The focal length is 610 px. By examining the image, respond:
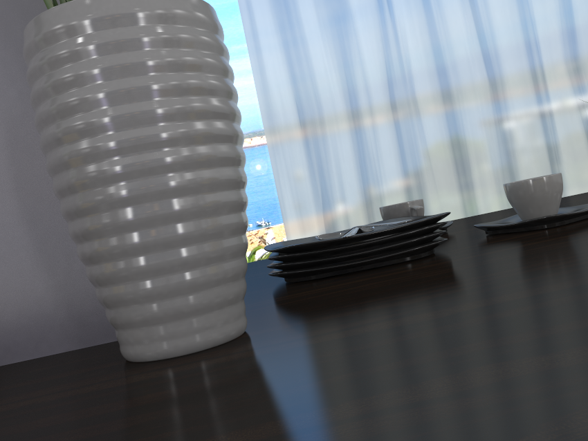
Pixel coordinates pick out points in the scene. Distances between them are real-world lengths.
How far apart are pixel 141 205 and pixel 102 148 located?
0.04m

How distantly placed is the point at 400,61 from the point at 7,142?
327 centimetres

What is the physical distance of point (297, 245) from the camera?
703 millimetres

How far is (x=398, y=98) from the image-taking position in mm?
3573

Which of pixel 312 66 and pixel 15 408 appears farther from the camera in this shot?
pixel 312 66

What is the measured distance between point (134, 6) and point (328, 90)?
10.6 feet

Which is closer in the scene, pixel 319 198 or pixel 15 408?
pixel 15 408

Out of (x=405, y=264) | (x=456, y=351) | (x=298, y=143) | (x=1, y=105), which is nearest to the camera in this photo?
(x=456, y=351)

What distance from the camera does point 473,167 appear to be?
3629 mm

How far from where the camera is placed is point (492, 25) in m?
3.65

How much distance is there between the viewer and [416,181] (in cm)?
358

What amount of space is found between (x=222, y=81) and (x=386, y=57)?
328 cm

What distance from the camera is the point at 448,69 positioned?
3622 millimetres

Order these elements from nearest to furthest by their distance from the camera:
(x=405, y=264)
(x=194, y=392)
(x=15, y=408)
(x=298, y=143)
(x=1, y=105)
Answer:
(x=194, y=392)
(x=15, y=408)
(x=1, y=105)
(x=405, y=264)
(x=298, y=143)

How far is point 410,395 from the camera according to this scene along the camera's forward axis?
24 centimetres

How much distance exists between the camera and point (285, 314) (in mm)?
515

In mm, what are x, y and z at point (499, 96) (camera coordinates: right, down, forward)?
(1235, -745, 3641)

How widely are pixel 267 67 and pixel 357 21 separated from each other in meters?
0.60

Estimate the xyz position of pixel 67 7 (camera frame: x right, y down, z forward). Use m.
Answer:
(-0.15, -0.14, 0.40)

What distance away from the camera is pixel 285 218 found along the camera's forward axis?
3.58m

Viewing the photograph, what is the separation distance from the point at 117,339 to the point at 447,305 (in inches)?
9.3

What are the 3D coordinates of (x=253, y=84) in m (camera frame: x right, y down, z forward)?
(-0.25, -0.83, 3.73)

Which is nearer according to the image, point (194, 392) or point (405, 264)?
point (194, 392)
